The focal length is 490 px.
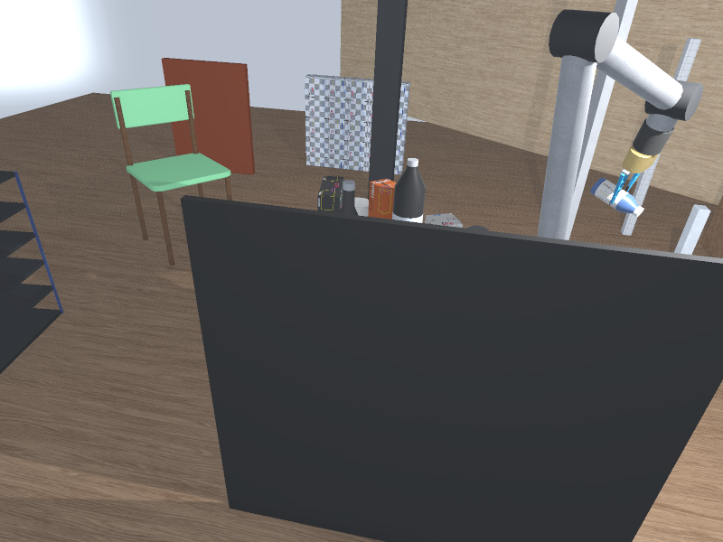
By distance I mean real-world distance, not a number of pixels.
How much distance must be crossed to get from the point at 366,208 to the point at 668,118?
0.832 meters

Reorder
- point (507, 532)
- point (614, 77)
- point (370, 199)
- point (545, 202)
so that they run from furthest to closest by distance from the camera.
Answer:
point (370, 199) > point (507, 532) > point (545, 202) > point (614, 77)

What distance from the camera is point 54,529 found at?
1.400 meters

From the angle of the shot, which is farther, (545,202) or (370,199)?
(370,199)

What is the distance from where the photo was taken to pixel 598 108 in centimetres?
244.4

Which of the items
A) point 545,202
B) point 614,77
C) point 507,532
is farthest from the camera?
point 507,532

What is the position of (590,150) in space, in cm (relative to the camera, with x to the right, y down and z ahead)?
(119.4, -62.9, 254.8)

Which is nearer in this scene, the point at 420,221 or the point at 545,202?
the point at 545,202

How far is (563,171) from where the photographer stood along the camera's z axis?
3.528 ft

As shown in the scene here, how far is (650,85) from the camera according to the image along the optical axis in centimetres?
106.3

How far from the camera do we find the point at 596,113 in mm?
2456

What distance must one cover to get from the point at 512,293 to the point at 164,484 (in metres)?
1.262

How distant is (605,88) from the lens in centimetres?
239.2

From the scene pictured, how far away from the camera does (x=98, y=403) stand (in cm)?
181.3

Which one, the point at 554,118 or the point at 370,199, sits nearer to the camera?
the point at 554,118

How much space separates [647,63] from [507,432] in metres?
0.849

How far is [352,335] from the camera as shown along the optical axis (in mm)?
1055

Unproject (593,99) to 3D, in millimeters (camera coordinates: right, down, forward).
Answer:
(1203, -889, 2537)

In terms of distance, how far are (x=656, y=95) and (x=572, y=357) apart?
631 millimetres

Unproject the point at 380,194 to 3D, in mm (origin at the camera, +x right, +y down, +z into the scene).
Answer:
(58, -228, 1459)

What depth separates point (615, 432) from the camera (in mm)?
1049

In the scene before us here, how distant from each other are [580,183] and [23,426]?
273.7 cm

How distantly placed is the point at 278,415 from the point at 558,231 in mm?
822
